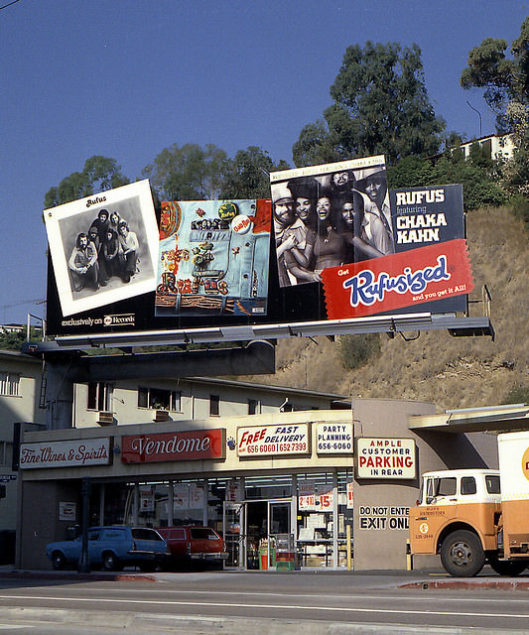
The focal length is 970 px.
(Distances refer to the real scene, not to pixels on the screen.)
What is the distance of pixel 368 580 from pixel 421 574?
9.23 ft

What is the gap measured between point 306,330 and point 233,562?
816cm

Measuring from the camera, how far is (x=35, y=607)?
1588cm

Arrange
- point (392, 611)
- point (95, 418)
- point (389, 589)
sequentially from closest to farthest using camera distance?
1. point (392, 611)
2. point (389, 589)
3. point (95, 418)

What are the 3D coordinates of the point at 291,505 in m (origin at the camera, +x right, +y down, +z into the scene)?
(0.88, 6.19, 32.03)

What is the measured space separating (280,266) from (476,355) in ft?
115

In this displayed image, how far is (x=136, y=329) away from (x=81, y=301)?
105 inches

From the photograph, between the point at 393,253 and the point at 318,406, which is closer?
the point at 393,253

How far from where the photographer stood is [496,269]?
6875cm

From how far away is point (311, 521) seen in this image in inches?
1240

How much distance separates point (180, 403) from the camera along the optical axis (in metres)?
49.9

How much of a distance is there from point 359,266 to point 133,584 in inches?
505

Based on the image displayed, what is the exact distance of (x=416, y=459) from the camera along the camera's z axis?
30875 millimetres

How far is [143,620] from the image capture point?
1337 centimetres

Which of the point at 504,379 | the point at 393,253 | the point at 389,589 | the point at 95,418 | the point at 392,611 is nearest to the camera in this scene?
the point at 392,611

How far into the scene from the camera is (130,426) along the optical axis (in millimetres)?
35031

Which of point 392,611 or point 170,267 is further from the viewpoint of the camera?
point 170,267

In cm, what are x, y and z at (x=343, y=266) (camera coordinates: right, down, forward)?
(263, -169, 3219)

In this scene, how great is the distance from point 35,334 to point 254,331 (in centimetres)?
4841

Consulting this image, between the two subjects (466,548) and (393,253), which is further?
(393,253)

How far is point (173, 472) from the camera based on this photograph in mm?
33812

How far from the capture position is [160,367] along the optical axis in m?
35.5

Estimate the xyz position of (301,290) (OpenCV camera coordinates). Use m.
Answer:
(1.23, -0.91, 32.53)
